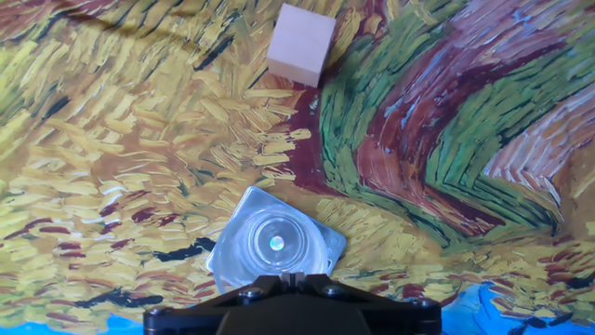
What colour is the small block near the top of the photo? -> Pale pink
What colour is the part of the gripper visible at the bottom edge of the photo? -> Black
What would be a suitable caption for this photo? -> A small block and a clear object rest on a colourful, painterly surface in front of a gripper.
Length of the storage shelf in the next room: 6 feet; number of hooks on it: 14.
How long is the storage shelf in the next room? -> The storage shelf in the next room is 6 feet long.
What's the distance to the cube @ (x=302, y=43) from the camera position? Use millimetres. Format: JSON -> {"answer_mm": 430}
